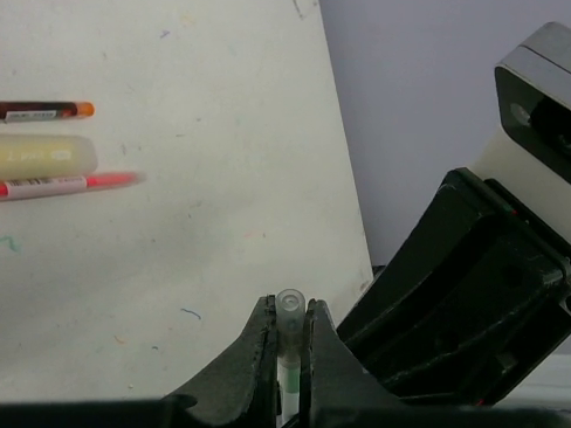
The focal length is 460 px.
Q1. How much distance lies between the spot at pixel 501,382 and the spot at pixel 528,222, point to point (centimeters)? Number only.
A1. 6.5

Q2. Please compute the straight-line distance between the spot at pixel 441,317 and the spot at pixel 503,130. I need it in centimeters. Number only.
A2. 7.4

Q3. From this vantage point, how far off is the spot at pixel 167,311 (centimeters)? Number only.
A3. 34.6

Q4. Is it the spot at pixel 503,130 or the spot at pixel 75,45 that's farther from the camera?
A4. spot at pixel 75,45

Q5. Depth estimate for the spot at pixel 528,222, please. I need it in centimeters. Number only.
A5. 16.0

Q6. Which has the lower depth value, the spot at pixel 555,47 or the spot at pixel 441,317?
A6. spot at pixel 555,47

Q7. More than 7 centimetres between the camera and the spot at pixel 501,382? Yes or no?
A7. Yes.

